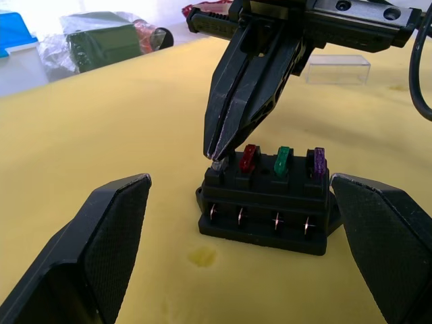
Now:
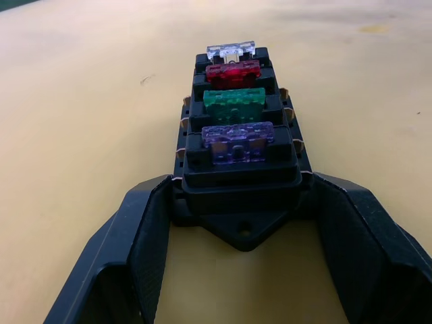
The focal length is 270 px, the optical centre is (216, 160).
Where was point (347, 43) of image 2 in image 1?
[378, 99]
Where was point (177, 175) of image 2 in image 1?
on the gripper
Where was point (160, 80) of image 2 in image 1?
hidden
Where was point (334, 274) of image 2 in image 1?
on the gripper
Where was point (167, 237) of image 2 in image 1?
on the gripper
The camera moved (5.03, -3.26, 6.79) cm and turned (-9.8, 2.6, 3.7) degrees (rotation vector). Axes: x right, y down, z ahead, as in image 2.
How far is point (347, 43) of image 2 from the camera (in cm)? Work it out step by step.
Same point in image 1: (378, 99)
Lens distortion: small
With the camera's turn undone = (378, 99) rotated by (9.8, -2.6, -3.7) degrees = (365, 40)
Disparity in x = 365 - 347 = 18 px
Pixels from centre = 365 - 216 = 149 px
Depth = (focal length · move right - pixels from centre · move ahead) / disparity = (270 · 5.03 - 149 · 6.79) / 18 = (1358.1 - 1011.71) / 18 = 346.39 / 18 = 19.2 cm
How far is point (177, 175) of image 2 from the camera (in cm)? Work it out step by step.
Same point in image 1: it moves with the camera, so can't triangulate
Depth by eye ≈ 9.8 cm
